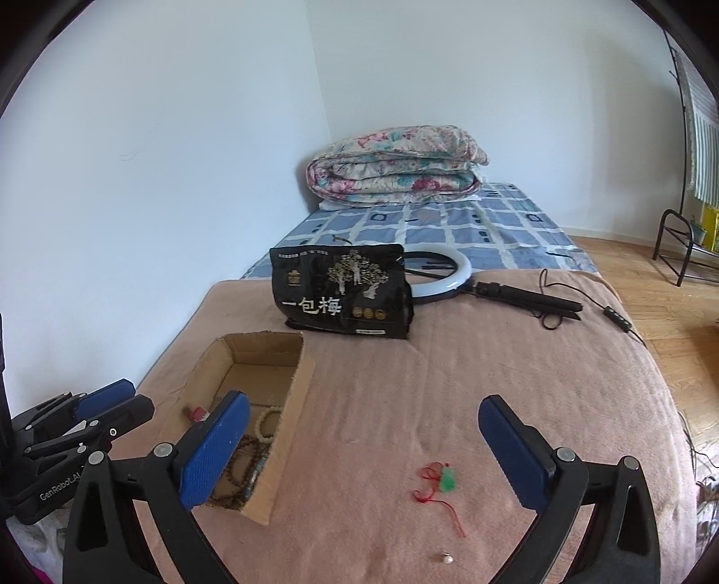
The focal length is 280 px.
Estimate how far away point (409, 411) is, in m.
0.325
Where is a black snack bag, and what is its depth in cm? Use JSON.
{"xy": [335, 289], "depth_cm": 43.7}
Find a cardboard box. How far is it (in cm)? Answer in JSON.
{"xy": [268, 365], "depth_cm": 42.3}
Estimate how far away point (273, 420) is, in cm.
33.7
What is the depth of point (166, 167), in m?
0.471
